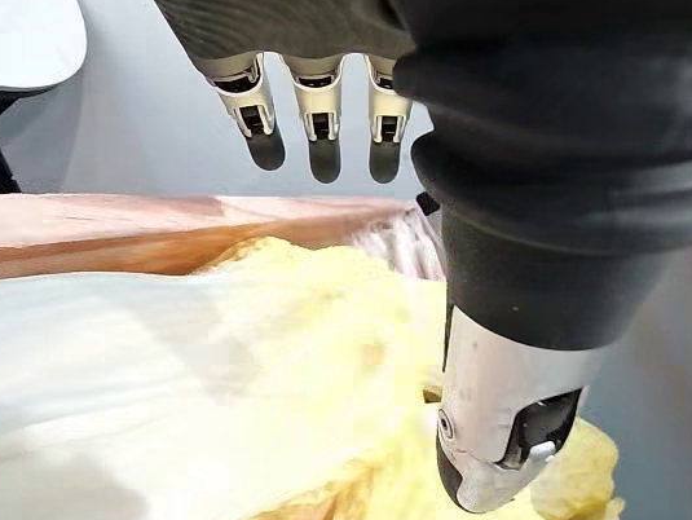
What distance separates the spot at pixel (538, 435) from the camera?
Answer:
About 8.4 centimetres from the camera.
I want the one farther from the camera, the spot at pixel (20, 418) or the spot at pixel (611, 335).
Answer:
The spot at pixel (20, 418) sits farther back.
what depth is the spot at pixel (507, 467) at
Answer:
9.3 centimetres or so.
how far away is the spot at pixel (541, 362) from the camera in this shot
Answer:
The camera is 7.2 centimetres from the spot at pixel (541, 362).
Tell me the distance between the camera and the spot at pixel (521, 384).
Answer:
About 7.6 centimetres from the camera.
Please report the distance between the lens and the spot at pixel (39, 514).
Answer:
Maybe 9.3 centimetres.
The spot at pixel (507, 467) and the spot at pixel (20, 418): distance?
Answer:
About 12.1 centimetres, straight-line.
